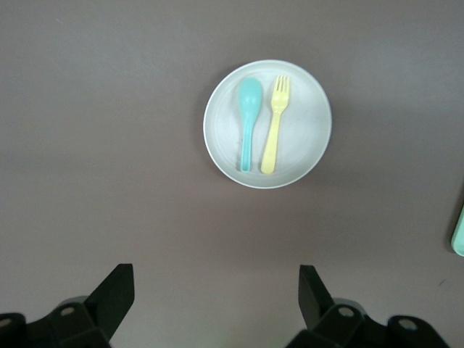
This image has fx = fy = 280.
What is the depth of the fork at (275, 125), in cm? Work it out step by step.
True size ≈ 15.4 cm
Edge pixels: (267, 173), (284, 75)
Size in the image = √((284 - 267)² + (173 - 75)²) = 99 px
Distance = focal length · true size / size in the image = 280 · 15.4 / 99 = 43.6 cm
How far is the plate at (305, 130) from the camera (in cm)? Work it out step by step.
True size ≈ 19.8 cm
Edge pixels: (267, 60), (267, 188)
Size in the image = 188 - 60 = 128 px
Distance = focal length · true size / size in the image = 280 · 19.8 / 128 = 43.3 cm
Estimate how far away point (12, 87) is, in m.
0.410
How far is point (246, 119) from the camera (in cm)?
42.9
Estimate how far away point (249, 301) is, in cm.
55.3
